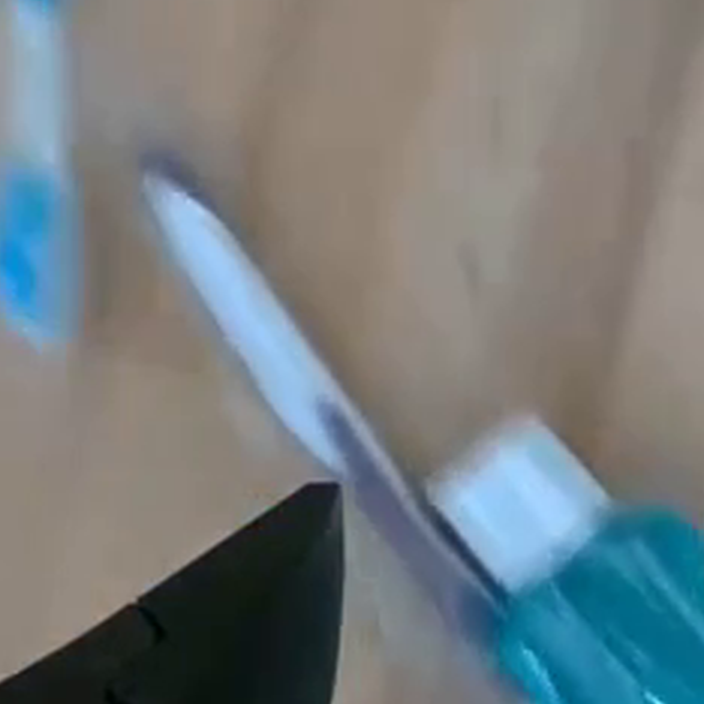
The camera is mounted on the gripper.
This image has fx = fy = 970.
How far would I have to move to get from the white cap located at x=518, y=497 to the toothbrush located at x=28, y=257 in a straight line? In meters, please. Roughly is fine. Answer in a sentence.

The vector from the white cap located at x=518, y=497 to the toothbrush located at x=28, y=257 has a length of 0.10 m.

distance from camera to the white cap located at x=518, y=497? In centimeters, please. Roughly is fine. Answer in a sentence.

From the viewpoint of this photo, the white cap located at x=518, y=497 is 15 cm away.

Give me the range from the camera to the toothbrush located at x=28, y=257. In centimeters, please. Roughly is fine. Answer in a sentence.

The range from the camera to the toothbrush located at x=28, y=257 is 18 cm.

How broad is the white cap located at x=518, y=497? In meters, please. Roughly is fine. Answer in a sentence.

The real-world width of the white cap located at x=518, y=497 is close to 0.02 m.

